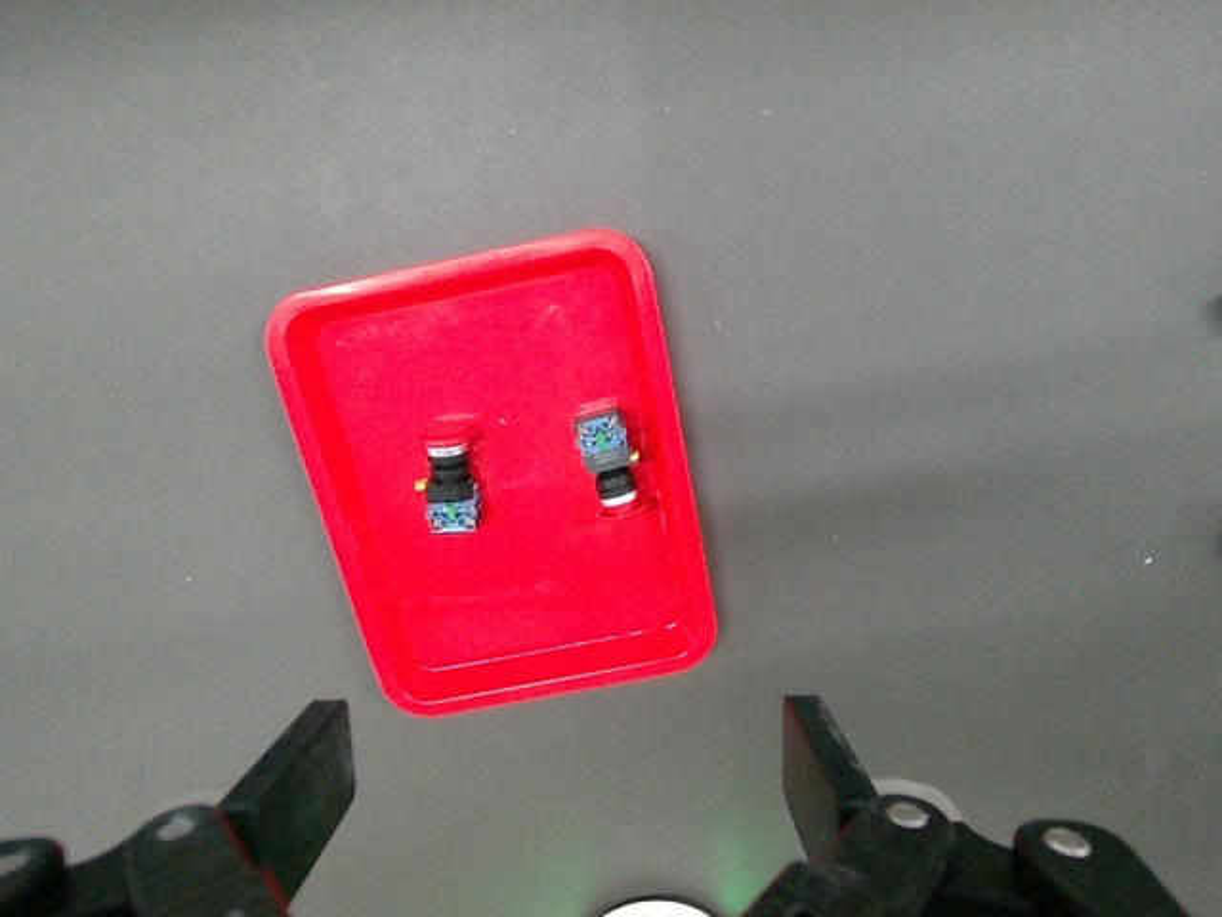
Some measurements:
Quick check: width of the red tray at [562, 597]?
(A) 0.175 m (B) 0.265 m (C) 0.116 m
(B) 0.265 m
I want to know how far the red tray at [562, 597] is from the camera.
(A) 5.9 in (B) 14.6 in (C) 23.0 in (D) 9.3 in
(C) 23.0 in
